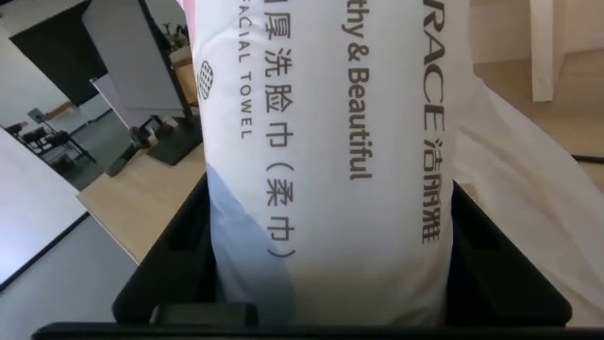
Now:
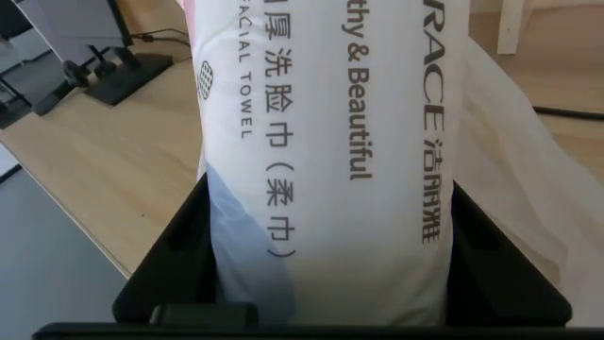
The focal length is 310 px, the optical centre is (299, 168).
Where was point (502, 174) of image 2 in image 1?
[552, 229]
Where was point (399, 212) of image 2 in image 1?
moved
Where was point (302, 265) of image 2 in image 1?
moved
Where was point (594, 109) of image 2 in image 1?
out of view
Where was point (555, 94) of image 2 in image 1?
[600, 139]
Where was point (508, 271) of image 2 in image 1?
on the gripper
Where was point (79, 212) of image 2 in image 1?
hidden
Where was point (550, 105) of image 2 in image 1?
[596, 150]
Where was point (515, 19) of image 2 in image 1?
[547, 71]
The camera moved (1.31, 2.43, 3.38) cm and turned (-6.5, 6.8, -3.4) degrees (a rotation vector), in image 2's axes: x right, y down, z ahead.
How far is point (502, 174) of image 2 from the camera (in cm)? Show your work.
Match in image 1: (552, 229)
Lens distortion: small
With the camera's turn undone = (552, 229) rotated by (6.5, -6.8, 3.4) degrees = (490, 202)
Parallax in y = 202 - 174 = 28 px
Pixels from centre = 202 - 168 = 34 px
Depth = (focal length · move down - pixels from centre · move ahead) / parallax = (310 · 2.43 - 34 · 3.38) / 28 = (753.3 - 114.92) / 28 = 638.38 / 28 = 22.8 cm
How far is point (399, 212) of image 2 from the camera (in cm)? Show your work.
Match in image 1: it moved, so can't triangulate
Estimated depth ≈ 7.4 cm
